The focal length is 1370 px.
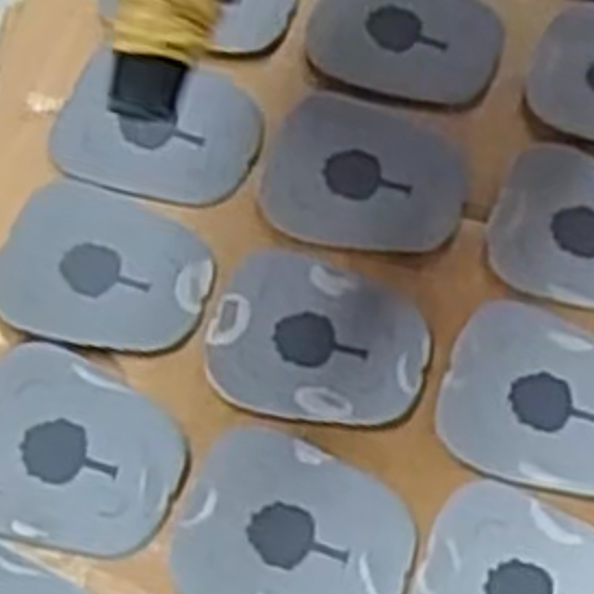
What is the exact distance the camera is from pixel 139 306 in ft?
0.817

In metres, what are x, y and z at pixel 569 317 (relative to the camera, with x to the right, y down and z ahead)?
(0.050, 0.004, 0.259)

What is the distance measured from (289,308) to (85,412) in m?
0.043

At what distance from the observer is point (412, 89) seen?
0.283m

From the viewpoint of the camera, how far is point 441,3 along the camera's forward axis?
293mm

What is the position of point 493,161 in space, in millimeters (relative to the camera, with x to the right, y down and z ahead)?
(38, -27, 275)

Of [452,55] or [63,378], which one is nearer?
[63,378]

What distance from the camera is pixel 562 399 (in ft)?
0.816

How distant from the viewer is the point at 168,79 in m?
0.166

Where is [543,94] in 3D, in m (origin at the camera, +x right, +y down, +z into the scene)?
(0.049, -0.041, 0.284)

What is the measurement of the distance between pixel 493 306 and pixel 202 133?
0.216 ft

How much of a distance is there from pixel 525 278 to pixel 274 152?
0.054 meters

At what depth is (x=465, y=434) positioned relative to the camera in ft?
0.798

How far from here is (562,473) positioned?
0.241 meters

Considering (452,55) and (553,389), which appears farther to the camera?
(452,55)

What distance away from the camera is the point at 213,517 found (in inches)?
9.03

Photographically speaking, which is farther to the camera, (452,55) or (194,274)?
(452,55)

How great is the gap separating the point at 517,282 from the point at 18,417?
97 millimetres

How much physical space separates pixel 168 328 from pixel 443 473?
5.5cm

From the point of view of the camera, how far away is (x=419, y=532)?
232 millimetres

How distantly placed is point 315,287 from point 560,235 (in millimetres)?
50
